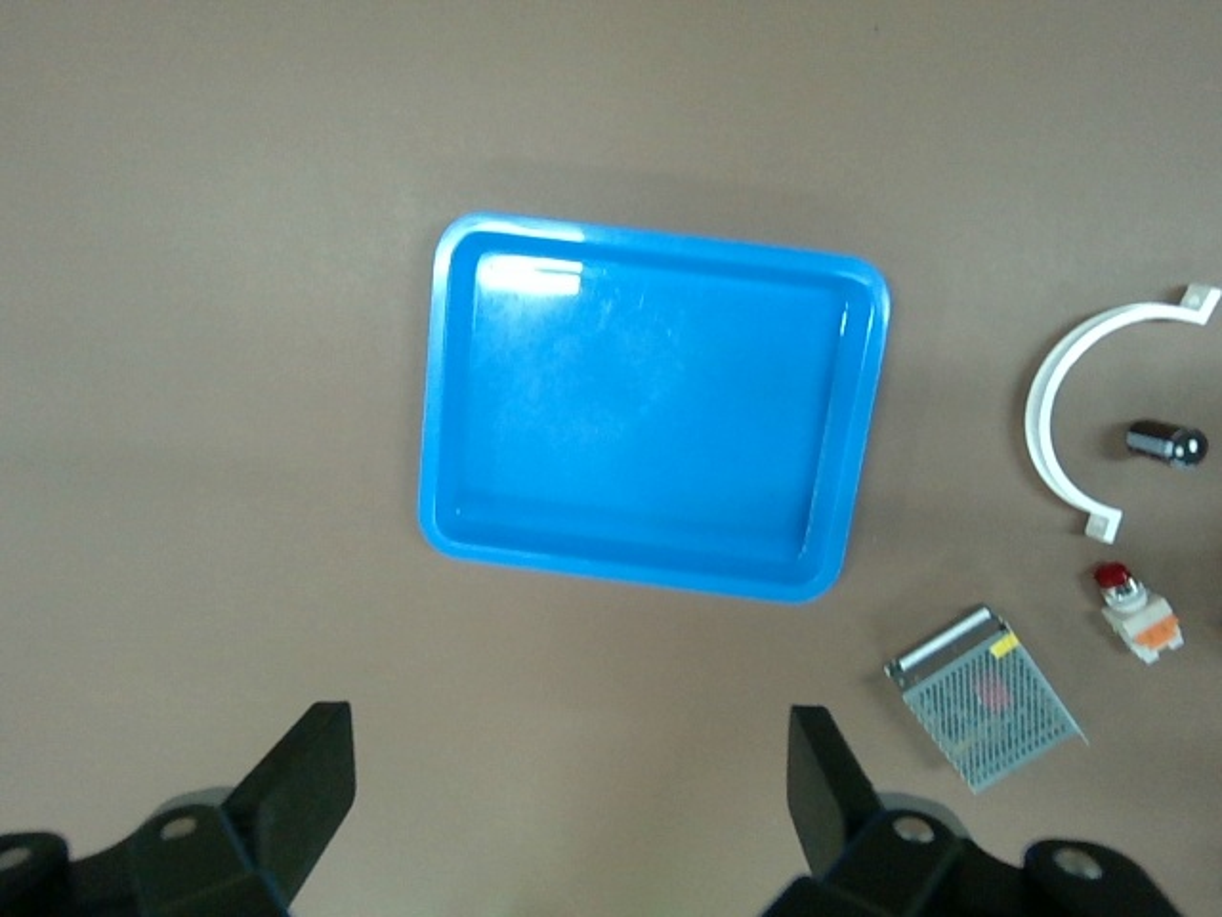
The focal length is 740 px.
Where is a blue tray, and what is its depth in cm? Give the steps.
Pixel: (652, 400)
Endpoints: (426, 381), (866, 434)
Apparent span = √((866 − 426)² + (434 − 381)²) = 443 px
Physical span ≈ 33.4 cm
Distance = focal length × physical span ÷ apparent span = 740 × 33.4 ÷ 443 = 55.8 cm
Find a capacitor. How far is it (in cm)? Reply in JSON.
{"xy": [1173, 444], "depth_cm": 52.6}
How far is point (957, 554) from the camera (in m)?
0.600
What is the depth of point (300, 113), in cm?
55.0
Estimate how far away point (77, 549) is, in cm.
63.2
